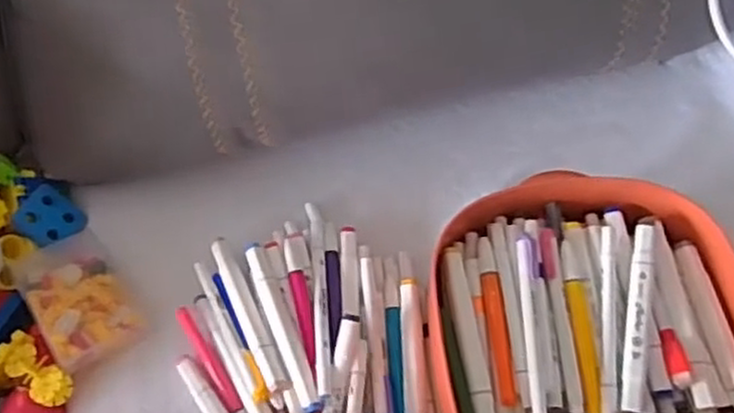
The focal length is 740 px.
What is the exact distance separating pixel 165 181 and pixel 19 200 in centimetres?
13.1

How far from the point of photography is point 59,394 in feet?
1.851

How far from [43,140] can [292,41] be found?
247mm

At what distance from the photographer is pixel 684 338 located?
55.1cm

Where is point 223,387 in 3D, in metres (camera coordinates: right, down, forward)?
(-0.116, 0.146, 0.589)

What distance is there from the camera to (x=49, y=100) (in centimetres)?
63.5

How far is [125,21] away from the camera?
621 millimetres

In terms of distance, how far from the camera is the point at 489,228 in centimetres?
60.4

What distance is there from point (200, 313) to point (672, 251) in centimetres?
37.9

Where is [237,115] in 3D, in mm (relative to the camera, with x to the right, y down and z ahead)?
(-109, -76, 616)

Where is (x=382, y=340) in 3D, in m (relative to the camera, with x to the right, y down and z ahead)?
(0.012, 0.108, 0.597)

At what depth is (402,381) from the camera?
0.583 meters

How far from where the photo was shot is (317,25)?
0.595 metres

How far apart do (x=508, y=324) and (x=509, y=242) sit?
2.63 inches

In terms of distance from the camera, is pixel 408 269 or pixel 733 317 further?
pixel 408 269

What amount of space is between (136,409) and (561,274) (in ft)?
1.162

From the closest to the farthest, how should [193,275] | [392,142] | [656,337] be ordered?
[656,337] < [193,275] < [392,142]

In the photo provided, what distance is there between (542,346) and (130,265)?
34.9cm

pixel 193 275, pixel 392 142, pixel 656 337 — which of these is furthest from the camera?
pixel 392 142

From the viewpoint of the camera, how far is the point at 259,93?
0.607 meters

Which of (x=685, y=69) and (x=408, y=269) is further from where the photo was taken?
(x=685, y=69)

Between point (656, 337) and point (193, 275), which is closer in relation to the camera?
point (656, 337)

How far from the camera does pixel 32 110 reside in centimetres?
64.0
